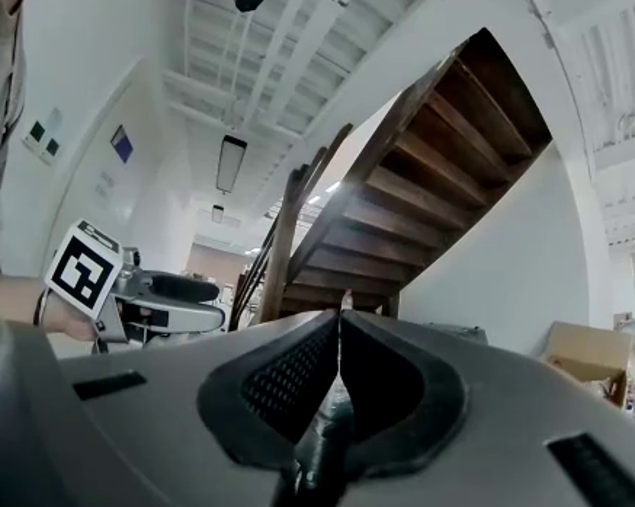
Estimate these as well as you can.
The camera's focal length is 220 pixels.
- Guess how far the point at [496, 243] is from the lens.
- about 1.45 meters
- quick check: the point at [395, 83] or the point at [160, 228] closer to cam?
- the point at [395, 83]
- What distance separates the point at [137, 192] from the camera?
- about 1.51 meters
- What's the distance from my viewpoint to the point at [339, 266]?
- about 1.87 meters
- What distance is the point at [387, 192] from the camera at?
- about 1.25 meters
